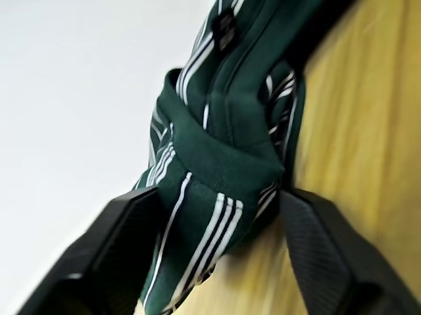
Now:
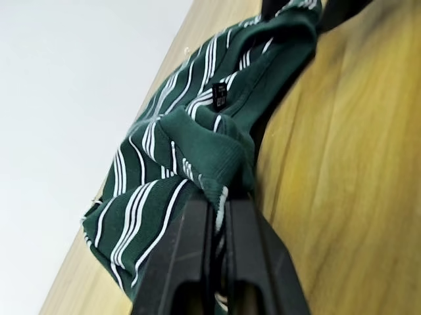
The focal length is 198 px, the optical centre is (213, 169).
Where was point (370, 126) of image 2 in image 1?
out of view
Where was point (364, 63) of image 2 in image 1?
out of view
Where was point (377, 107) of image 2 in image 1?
out of view
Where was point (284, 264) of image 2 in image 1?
on the gripper
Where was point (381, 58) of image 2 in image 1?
out of view
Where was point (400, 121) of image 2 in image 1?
out of view
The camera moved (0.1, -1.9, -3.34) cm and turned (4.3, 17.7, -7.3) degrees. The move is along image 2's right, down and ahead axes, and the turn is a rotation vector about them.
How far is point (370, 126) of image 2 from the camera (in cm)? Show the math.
Match in image 1: out of view, so can't triangulate
Depth ≈ 9.9 cm
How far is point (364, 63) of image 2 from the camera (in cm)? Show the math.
Match in image 1: out of view, so can't triangulate
Depth ≈ 11.7 cm
